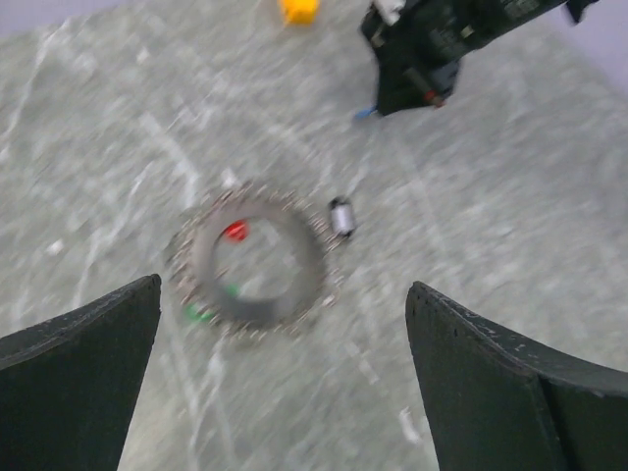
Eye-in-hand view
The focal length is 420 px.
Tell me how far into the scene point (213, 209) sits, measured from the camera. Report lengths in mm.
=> 427 mm
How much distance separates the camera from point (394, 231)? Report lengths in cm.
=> 46.6 cm
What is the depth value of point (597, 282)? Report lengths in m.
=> 0.496 m
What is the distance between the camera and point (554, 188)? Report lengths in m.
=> 0.544 m
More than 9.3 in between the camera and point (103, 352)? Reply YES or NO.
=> NO
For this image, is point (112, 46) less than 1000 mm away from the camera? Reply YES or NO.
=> YES
